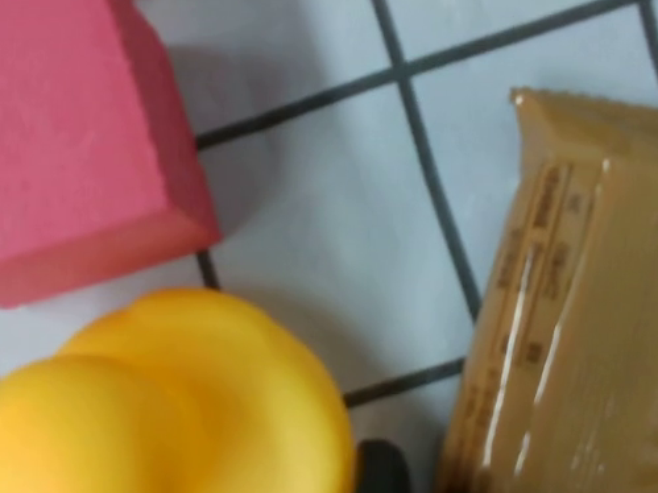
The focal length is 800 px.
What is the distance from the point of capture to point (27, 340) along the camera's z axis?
0.135m

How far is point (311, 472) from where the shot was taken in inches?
4.21

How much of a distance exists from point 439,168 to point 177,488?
69 mm

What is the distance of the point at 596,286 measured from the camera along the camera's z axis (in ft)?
0.372

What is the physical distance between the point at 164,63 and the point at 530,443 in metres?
0.081

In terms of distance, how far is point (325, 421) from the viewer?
109mm

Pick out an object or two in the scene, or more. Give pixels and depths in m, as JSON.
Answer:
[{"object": "yellow rubber duck", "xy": [145, 442], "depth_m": 0.094}]

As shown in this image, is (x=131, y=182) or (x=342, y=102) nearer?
(x=131, y=182)

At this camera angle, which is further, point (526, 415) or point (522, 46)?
point (522, 46)

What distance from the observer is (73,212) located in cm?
9.6

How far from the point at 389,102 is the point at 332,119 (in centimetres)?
1.0

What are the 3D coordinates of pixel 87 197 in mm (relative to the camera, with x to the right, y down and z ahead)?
(-29, -6, 96)

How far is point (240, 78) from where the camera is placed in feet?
0.454

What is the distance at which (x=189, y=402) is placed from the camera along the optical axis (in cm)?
10.2

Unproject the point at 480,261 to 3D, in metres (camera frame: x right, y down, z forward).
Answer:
(0.025, 0.003, 0.134)

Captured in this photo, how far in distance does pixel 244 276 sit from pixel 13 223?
0.046 meters

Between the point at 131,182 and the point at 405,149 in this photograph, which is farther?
the point at 405,149

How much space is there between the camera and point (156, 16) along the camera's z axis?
0.139 metres
